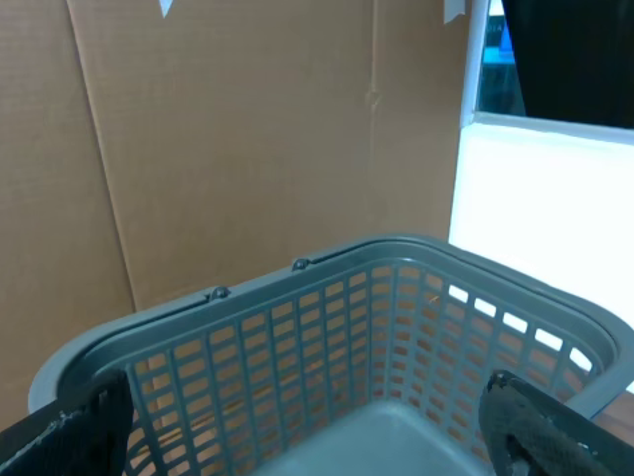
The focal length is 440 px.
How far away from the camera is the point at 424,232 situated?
80.2cm

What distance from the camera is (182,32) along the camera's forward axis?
0.433 metres

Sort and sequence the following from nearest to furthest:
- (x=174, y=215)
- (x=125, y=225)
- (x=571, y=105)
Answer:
(x=125, y=225) < (x=174, y=215) < (x=571, y=105)

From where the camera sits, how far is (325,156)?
598 mm

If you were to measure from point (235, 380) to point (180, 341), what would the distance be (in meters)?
0.082

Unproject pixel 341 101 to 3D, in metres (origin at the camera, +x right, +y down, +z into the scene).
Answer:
(0.032, -0.184, 0.587)

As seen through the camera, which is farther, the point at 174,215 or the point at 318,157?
the point at 318,157

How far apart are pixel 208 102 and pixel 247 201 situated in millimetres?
129

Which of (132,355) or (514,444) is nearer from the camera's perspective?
(514,444)

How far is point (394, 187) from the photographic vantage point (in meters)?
0.711

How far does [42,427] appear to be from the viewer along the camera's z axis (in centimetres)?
6.8

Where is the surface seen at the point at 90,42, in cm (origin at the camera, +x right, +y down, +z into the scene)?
(-20.6, -17.8, 38.6)

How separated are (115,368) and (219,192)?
9.03 inches

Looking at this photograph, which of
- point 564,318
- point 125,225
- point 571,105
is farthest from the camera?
point 571,105

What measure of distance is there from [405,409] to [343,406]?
0.085 meters

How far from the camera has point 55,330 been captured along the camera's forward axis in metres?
0.447

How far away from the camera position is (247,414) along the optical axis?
470 mm

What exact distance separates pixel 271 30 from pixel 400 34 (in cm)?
21.4

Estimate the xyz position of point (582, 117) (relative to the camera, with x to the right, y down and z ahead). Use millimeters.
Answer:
(397, -181, 661)

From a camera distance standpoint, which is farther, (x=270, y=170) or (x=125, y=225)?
(x=270, y=170)

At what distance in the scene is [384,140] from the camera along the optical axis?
0.661 metres

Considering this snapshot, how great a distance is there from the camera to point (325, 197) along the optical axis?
62.3cm

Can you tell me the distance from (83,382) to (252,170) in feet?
0.981
